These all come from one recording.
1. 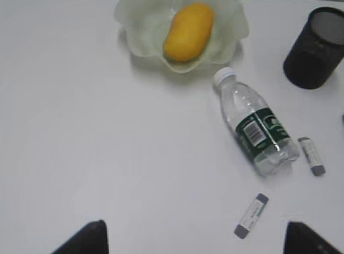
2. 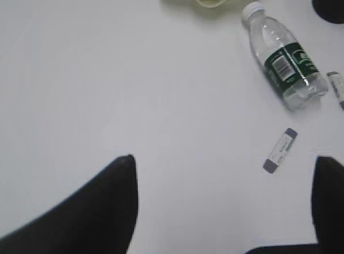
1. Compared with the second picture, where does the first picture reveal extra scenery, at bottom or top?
top
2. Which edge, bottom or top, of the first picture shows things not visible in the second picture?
top
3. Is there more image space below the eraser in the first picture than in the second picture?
no
